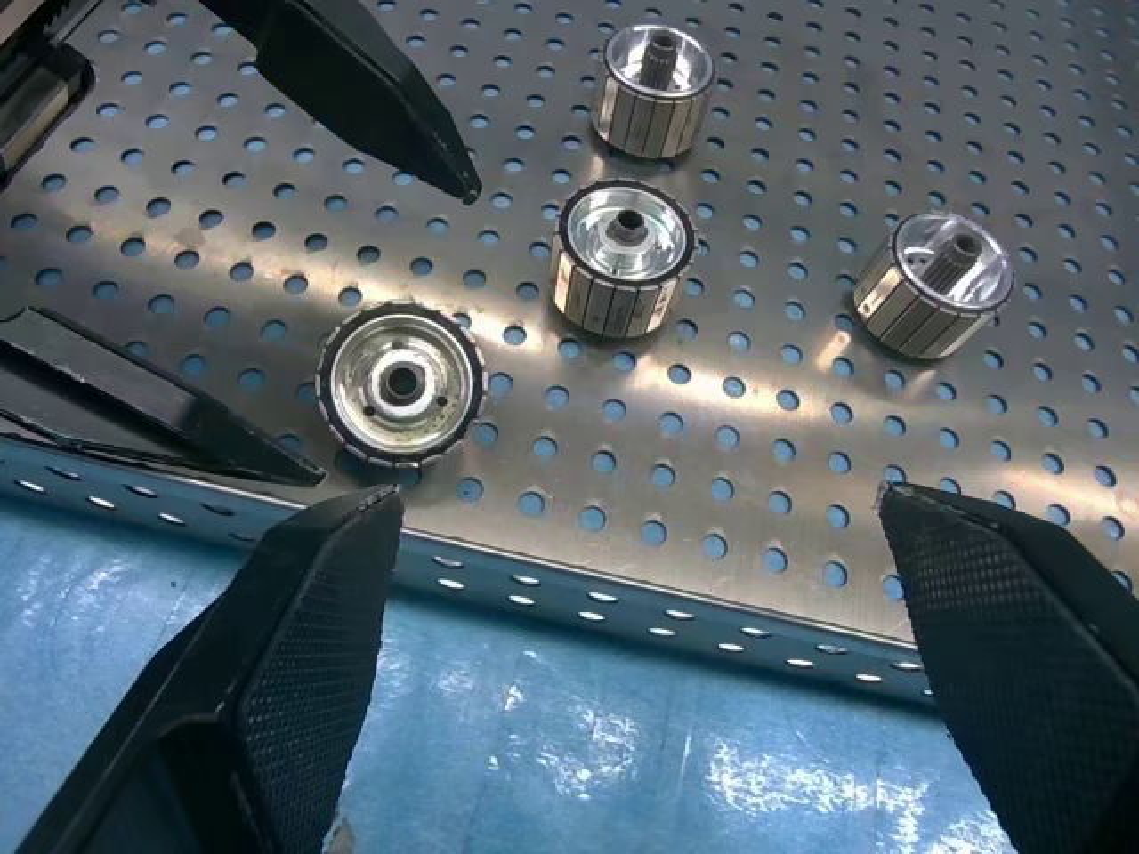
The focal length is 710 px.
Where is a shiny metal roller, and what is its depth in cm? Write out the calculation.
Position in the image: (627, 239)
Endpoints: (590, 331), (645, 185)
Apparent span = √((645 - 590)² + (331 - 185)²) = 156 px
Physical span ≈ 4.4 cm
Depth = focal length × physical span / apparent span = 710 × 4.4 / 156 = 20.0 cm
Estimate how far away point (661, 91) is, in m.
0.220
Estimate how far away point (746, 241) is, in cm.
23.4
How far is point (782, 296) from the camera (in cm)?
22.5
